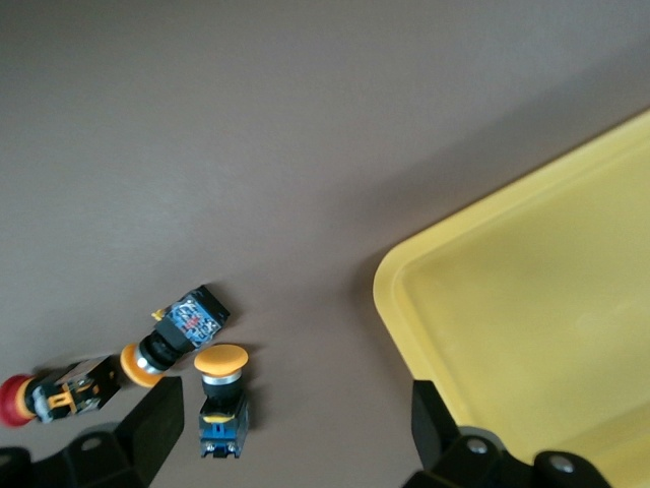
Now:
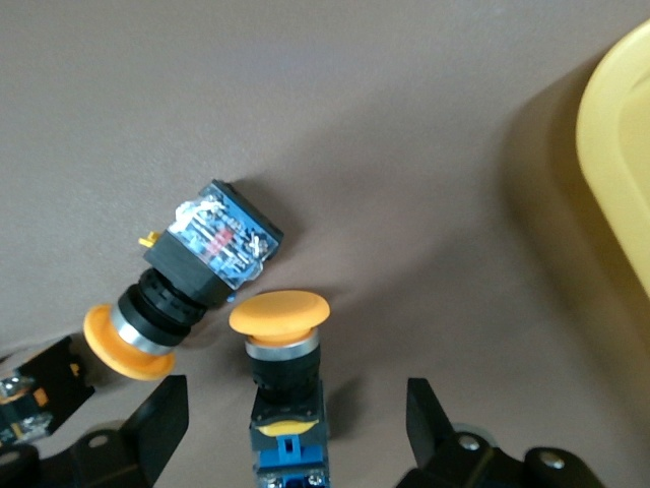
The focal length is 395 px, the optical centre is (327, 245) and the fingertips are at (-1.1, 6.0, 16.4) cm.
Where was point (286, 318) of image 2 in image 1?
[222, 365]
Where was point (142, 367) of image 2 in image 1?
[147, 380]
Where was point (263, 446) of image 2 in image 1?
[205, 427]
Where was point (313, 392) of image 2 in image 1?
[234, 402]
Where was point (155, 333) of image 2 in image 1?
[156, 364]
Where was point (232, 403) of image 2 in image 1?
[194, 401]
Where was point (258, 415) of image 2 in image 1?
[203, 411]
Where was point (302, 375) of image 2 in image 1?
[229, 392]
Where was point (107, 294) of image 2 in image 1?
[132, 335]
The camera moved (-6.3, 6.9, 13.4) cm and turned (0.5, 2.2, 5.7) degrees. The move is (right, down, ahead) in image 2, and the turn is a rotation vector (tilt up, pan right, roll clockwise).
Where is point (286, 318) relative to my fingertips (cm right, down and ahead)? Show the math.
Match in image 1: (222, 365)
Lens distortion: small
Corrected for the turn = (222, 365) rotated by (-0.5, -2.2, -5.7) degrees = (218, 381)
Shift in x = 218 - 286 = -68 px
Pixels from centre = 218 - 327 = -109 px
Depth = (focal length * move right - pixels from centre * move ahead) / shift = (395 * (-6.3) - (-109) * 13.4) / (-68) = (-2488.5 - (-1460.6)) / (-68) = -1027.9 / (-68) = 15.1 cm
Right of the camera = (x - centre x) * depth / focal length = (286 - 327) * 15.1 / 395 = -1.6 cm
Down from the camera = (y - centre y) * depth / focal length = (318 - 245) * 15.1 / 395 = 2.8 cm
From the fingertips = (right, down, depth) - fingertips = (-1.6, 2.8, 15.1) - (-1.1, 6.0, 16.4) = (-0.5, -3.2, -1.3) cm
Would the fingertips close on that exact spot? no
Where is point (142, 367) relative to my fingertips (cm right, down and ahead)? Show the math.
Match in image 1: (147, 380)
Lens distortion: small
Corrected for the turn = (147, 380) rotated by (-0.5, -2.2, -5.7) degrees = (143, 405)
Shift in y = 405 - 367 = 38 px
Pixels from centre = 405 - 245 = 160 px
Depth = (focal length * move down - pixels from centre * move ahead) / shift = (395 * 6.9 - 160 * 13.4) / 38 = (2725.5 - 2144) / 38 = 581.5 / 38 = 15.3 cm
Right of the camera = (x - centre x) * depth / focal length = (142 - 327) * 15.3 / 395 = -7.2 cm
Down from the camera = (y - centre y) * depth / focal length = (367 - 245) * 15.3 / 395 = 4.7 cm
From the fingertips = (right, down, depth) - fingertips = (-7.2, 4.7, 15.3) - (-1.1, 6.0, 16.4) = (-6.1, -1.3, -1.1) cm
Would the fingertips close on that exact spot? no
